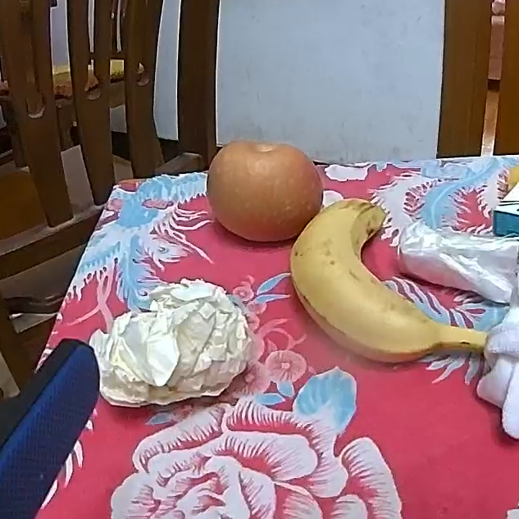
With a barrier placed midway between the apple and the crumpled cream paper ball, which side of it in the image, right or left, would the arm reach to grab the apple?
Right.
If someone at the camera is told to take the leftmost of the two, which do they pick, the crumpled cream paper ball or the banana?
The crumpled cream paper ball.
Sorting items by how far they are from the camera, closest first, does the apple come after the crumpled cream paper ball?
Yes.
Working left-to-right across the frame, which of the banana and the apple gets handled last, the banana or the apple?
The banana.
